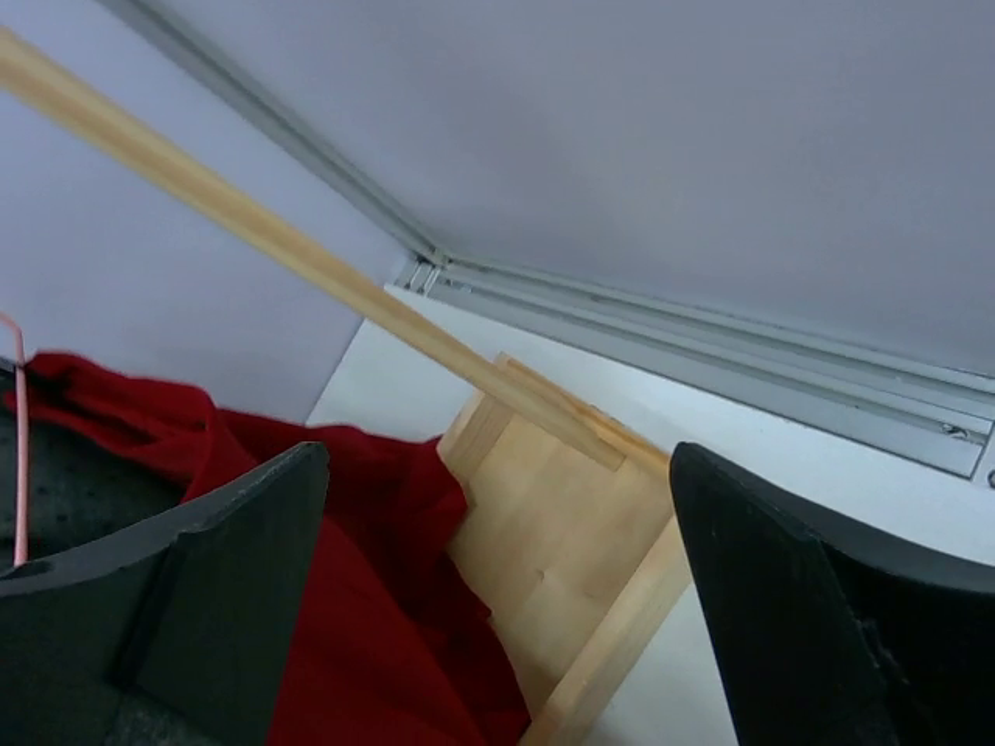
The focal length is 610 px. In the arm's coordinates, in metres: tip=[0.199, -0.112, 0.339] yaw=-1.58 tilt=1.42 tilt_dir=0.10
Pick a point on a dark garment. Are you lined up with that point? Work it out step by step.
Dark garment: pixel (78, 498)
Where the gripper would land if lowered straight down: (805, 619)
Error right in the picture ≈ -0.277 m
Error up in the picture ≈ 0.047 m
Picture right, in the arm's axes = (cos(yaw), sin(yaw)) = (cos(-1.58), sin(-1.58)) = (-0.009, -1.000)
Picture up, in the arm's axes = (-sin(yaw), cos(yaw)) = (1.000, -0.009)
Move = error right × picture right + error up × picture up = -0.277 × (-0.009, -1.000) + 0.047 × (1.000, -0.009) = (0.049, 0.277) m
Goal = tip + move = (0.199, -0.112) + (0.049, 0.277) = (0.248, 0.165) m
Distance to move = √(0.049² + 0.277²) = 0.281 m
Lined up (within 0.02 m)? 0.281 ≥ 0.02, so no
